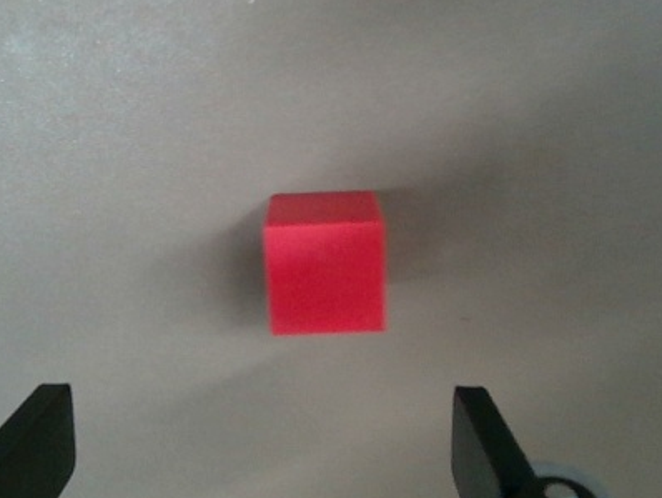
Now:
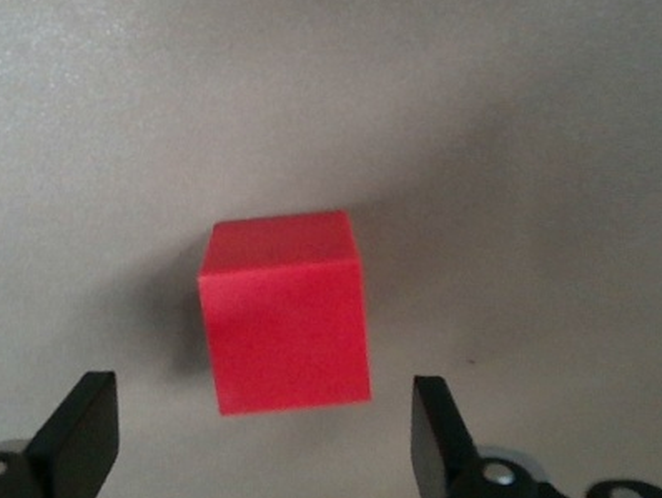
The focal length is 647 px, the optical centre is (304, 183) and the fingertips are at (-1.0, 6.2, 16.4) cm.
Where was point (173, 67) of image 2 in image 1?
[249, 73]
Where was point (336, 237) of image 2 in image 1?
[366, 207]
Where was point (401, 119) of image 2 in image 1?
[421, 122]
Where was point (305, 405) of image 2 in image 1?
[336, 330]
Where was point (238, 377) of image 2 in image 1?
[288, 305]
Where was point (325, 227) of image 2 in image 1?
[357, 200]
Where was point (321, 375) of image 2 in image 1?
[350, 308]
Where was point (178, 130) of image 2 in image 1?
[249, 121]
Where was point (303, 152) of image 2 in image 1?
[343, 144]
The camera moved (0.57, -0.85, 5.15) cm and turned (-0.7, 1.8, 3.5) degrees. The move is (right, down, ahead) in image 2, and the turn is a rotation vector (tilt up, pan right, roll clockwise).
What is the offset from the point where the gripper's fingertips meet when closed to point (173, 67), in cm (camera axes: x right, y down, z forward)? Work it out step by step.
In image 1: (249, 73)
Lens distortion: small
With the camera's turn undone = (249, 73) rotated by (0.7, -1.8, -3.5) degrees = (221, 69)
Disparity in x = 221 - 173 = 48 px
Pixels from centre = 221 - 304 = -83 px
Depth = (focal length · move right - pixels from centre · move ahead) / disparity = (647 · 0.57 - (-83) · 5.15) / 48 = (368.79 - (-427.45)) / 48 = 796.24 / 48 = 16.6 cm
Right of the camera = (x - centre x) · depth / focal length = (173 - 304) · 16.6 / 647 = -3.4 cm
Down from the camera = (y - centre y) · depth / focal length = (67 - 183) · 16.6 / 647 = -3.0 cm
Offset = (right, down, depth) - fingertips = (-3.4, -3.0, 16.6) - (-1.0, 6.2, 16.4) = (-2.4, -9.2, 0.2) cm
Between the fingers? no
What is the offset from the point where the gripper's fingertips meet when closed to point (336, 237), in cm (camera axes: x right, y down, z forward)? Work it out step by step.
In image 1: (366, 207)
Lens distortion: small
With the camera's turn undone = (366, 207) rotated by (0.7, -1.8, -3.5) degrees = (347, 196)
Disparity in y = 196 - 237 = -41 px
Pixels from centre = 196 - 183 = 13 px
Depth = (focal length · move down - pixels from centre · move ahead) / disparity = (647 · (-0.85) - 13 · 5.15) / (-41) = (-549.95 - 66.95) / (-41) = -616.9 / (-41) = 15.0 cm
Right of the camera = (x - centre x) · depth / focal length = (336 - 304) · 15.0 / 647 = 0.7 cm
Down from the camera = (y - centre y) · depth / focal length = (237 - 183) · 15.0 / 647 = 1.3 cm
Offset = (right, down, depth) - fingertips = (0.7, 1.3, 15.0) - (-1.0, 6.2, 16.4) = (1.7, -4.9, -1.4) cm
Between the fingers? no
